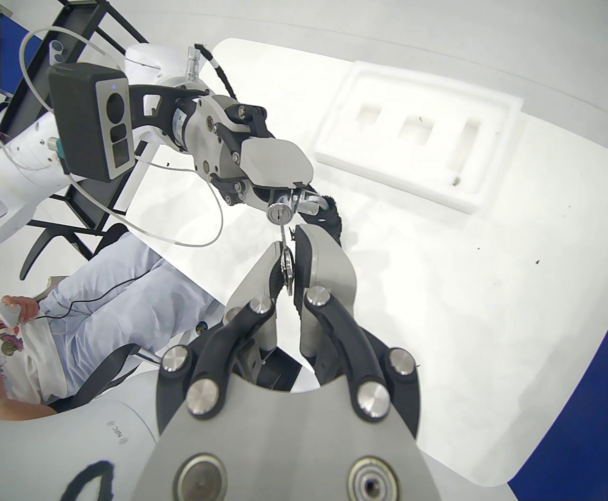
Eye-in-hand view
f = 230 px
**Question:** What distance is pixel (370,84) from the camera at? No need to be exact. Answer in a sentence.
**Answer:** The depth of pixel (370,84) is 434 millimeters.

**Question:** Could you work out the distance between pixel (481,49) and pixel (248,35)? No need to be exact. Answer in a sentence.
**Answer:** Measured point to point, pixel (481,49) and pixel (248,35) are 1242 millimeters apart.

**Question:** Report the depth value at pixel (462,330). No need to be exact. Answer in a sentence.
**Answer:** The distance from the camera to pixel (462,330) comes out to 362 millimeters.

